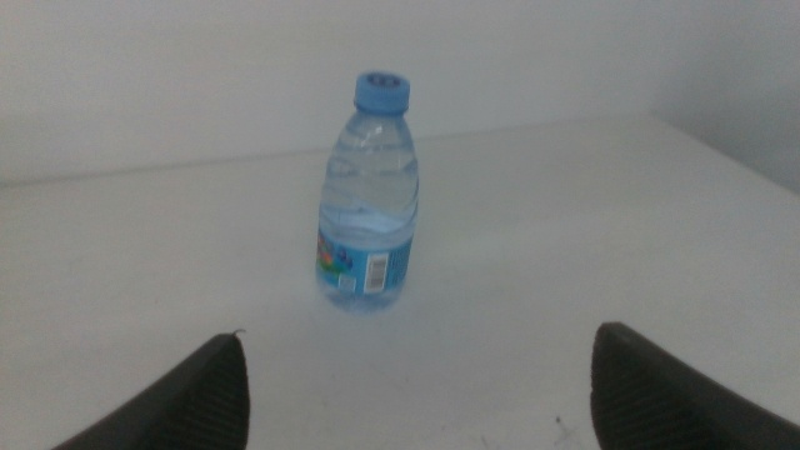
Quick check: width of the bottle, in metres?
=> 0.060 metres.
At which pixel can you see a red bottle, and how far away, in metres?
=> Not found.
